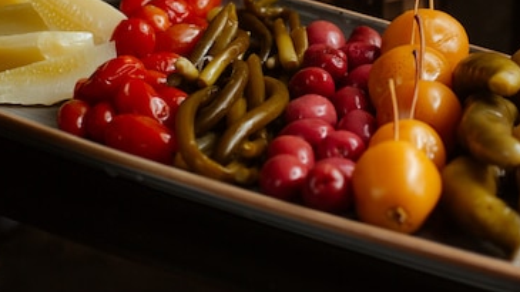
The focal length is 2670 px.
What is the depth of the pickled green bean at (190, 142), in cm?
93.6
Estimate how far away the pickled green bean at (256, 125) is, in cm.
95.5
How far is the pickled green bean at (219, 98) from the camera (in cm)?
96.9
